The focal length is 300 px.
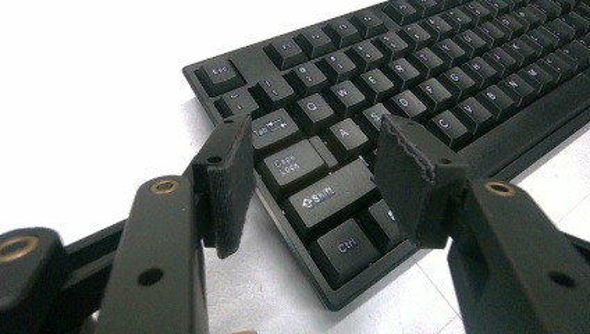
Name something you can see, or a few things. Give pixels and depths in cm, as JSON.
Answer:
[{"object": "keyboard", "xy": [430, 77], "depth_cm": 16.2}]

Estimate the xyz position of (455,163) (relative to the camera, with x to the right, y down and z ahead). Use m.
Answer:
(0.037, -0.001, 0.070)

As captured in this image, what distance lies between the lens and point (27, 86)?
0.152 m

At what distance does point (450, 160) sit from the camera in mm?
71

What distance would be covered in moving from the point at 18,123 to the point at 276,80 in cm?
12.3

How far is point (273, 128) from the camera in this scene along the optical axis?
130 mm

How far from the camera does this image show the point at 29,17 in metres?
0.178

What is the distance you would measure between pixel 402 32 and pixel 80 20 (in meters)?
0.193

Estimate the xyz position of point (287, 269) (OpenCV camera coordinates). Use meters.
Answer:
(-0.003, 0.041, 0.120)

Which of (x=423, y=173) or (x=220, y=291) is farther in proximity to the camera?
(x=220, y=291)

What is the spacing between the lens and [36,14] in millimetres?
179

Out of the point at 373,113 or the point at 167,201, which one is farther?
the point at 373,113

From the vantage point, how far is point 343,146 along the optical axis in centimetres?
12.9

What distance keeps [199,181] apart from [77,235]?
0.266 ft

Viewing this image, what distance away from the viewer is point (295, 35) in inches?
6.53

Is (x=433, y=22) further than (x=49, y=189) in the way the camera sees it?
Yes

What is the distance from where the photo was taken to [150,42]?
0.176m
